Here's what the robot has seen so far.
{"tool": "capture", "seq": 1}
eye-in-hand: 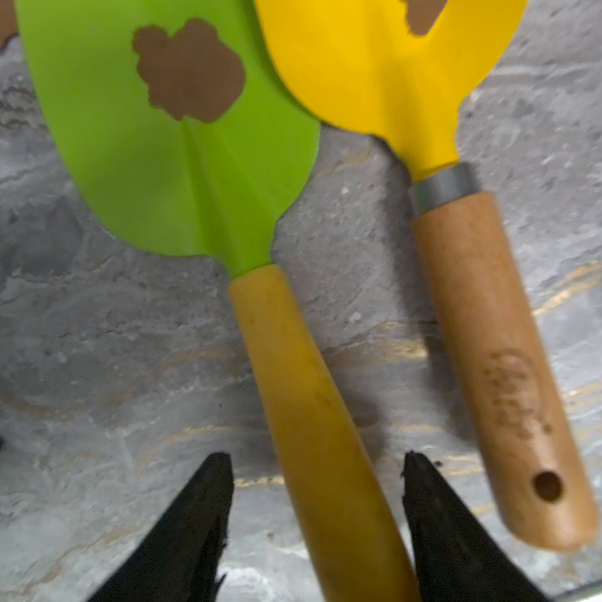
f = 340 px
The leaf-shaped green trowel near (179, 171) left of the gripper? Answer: Yes
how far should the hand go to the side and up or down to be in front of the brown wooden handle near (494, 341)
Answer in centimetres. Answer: 4.2cm right, then 3.9cm up
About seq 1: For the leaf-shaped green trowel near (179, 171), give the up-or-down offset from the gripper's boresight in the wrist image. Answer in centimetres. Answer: 7.1cm up
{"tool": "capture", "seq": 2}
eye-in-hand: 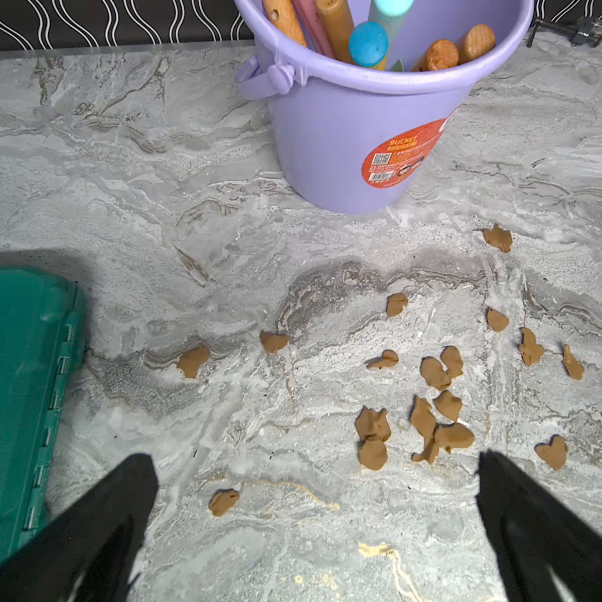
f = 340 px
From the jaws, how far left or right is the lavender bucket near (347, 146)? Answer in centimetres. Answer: 2.0cm right
